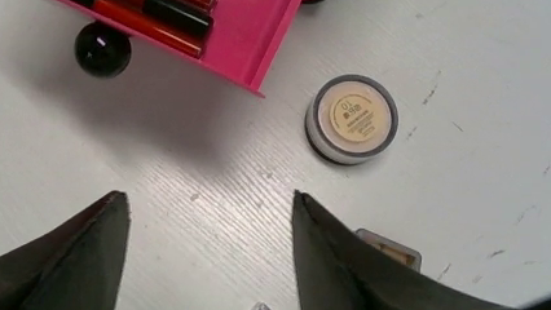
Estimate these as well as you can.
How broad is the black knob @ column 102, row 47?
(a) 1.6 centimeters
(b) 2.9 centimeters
(b)
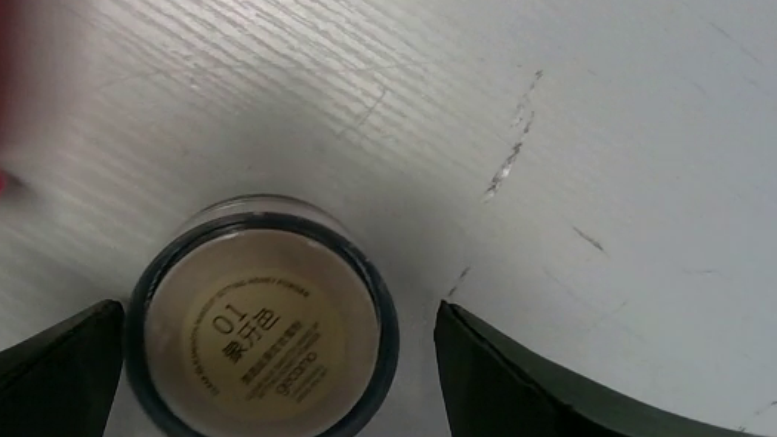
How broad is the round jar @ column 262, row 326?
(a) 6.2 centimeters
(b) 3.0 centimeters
(a)
